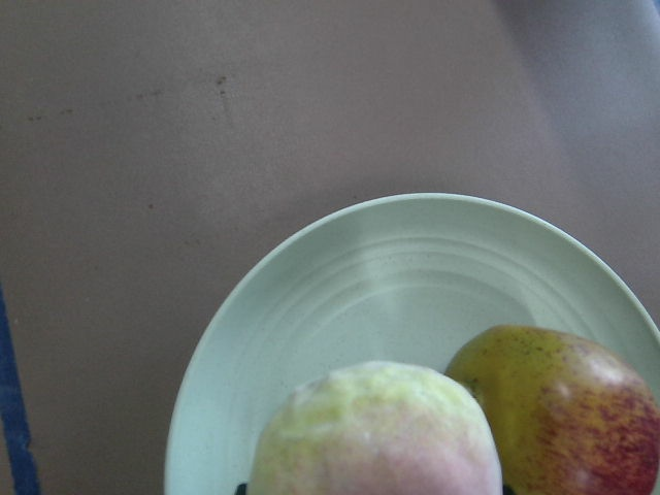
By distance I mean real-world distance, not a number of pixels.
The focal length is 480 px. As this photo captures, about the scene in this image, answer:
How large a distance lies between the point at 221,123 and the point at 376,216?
3.73 inches

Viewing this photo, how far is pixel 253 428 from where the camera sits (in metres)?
0.206

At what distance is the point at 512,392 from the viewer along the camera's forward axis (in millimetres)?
168

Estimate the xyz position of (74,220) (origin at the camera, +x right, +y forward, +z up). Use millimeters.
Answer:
(-121, 224, 12)

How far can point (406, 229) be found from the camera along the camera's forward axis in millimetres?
227

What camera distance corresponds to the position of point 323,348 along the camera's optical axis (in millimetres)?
220

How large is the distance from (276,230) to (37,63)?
14.6cm

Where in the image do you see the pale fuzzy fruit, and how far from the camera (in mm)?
[377,432], 130 mm

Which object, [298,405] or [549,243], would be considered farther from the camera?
[549,243]

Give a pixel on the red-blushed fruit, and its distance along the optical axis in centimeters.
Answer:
(567, 411), 15.7 centimeters

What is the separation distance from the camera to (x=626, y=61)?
0.284 m

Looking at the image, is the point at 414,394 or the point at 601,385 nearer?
the point at 414,394

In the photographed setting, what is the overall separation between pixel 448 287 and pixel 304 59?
0.466ft

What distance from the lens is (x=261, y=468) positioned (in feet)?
0.454

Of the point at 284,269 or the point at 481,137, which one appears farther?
the point at 481,137

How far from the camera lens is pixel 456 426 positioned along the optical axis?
0.138 metres

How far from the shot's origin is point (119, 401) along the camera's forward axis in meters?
0.211

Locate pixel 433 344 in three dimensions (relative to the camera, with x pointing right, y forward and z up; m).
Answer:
(0.049, 0.228, -0.047)

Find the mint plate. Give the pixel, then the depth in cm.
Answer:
[310,340], 21.8 cm

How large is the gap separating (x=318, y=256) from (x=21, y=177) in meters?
0.146
